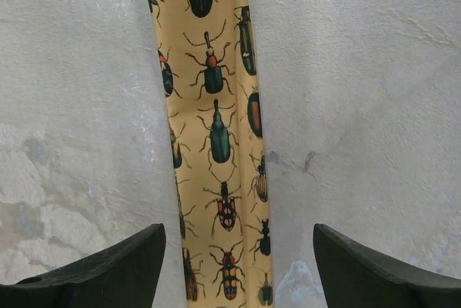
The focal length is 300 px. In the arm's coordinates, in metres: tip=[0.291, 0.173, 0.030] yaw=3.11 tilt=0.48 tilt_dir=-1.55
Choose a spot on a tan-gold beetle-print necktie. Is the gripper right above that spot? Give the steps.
Tan-gold beetle-print necktie: pixel (200, 10)
Going straight down, the gripper lands at: (239, 211)
Error right in the image ≈ -0.017 m
Error up in the image ≈ 0.099 m
Image right, in the arm's axes = (cos(yaw), sin(yaw)) = (cos(3.11), sin(3.11)) = (-1.000, 0.032)
Image up, in the arm's axes = (-sin(yaw), cos(yaw)) = (-0.032, -1.000)
Move = error right * image right + error up * image up = -0.017 * (-1.000, 0.032) + 0.099 * (-0.032, -1.000) = (0.014, -0.100) m
Goal = tip + move = (0.291, 0.173) + (0.014, -0.100) = (0.305, 0.073) m
Length of the move = sqrt(0.014^2 + (-0.100)^2) = 0.101 m
Lined up (within 0.02 m)? 0.101 >= 0.02, so no
